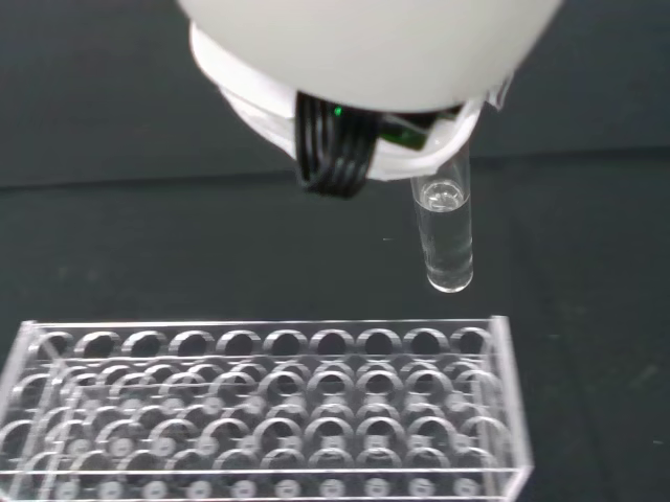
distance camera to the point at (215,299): 0.43 meters
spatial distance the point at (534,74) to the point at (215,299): 0.32 meters
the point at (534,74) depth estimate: 0.53 meters
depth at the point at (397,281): 0.44 meters
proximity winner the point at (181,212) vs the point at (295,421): The point at (295,421)
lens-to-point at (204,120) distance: 0.55 meters
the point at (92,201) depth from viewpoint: 0.49 meters
